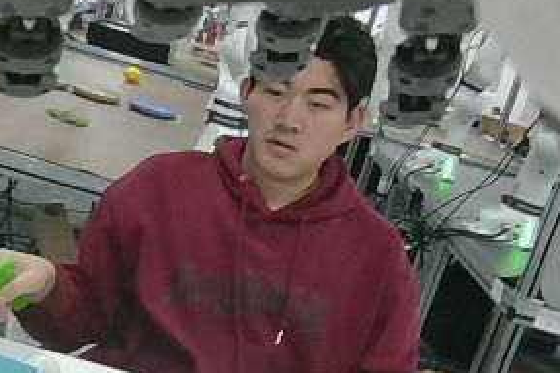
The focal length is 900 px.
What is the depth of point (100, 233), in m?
1.417
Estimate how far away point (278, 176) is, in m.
1.376
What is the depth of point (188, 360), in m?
1.400
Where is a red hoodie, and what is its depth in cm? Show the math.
Pixel: (320, 317)
Endpoints: (87, 224), (414, 314)
Size in pixels = √((414 - 87)² + (314 - 224)²) = 339 px
Physical size ≈ 54.8 cm
Depth = focal length · physical size / size in pixels = 900 · 54.8 / 339 = 145.5 cm
